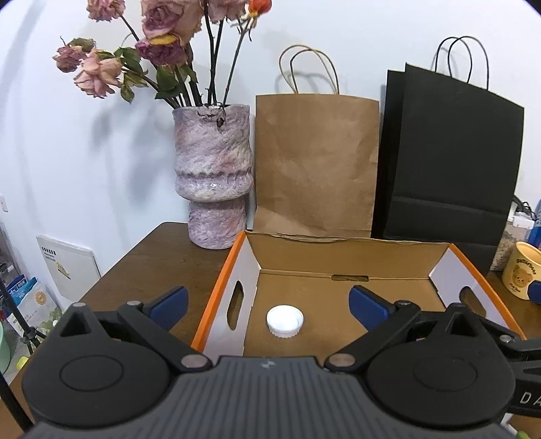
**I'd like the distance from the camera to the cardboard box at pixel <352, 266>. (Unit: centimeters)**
I'd estimate 36.5 cm.

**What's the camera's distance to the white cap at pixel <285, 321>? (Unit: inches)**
Maybe 10.7 in.

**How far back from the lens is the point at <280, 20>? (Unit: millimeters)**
It's roughly 347 mm from the lens.

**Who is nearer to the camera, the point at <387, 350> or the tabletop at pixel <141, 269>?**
I'd say the point at <387, 350>.

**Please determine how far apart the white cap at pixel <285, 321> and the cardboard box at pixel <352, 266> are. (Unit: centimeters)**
About 14.9 cm, straight-line.

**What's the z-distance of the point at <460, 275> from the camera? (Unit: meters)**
Its depth is about 0.287 m.

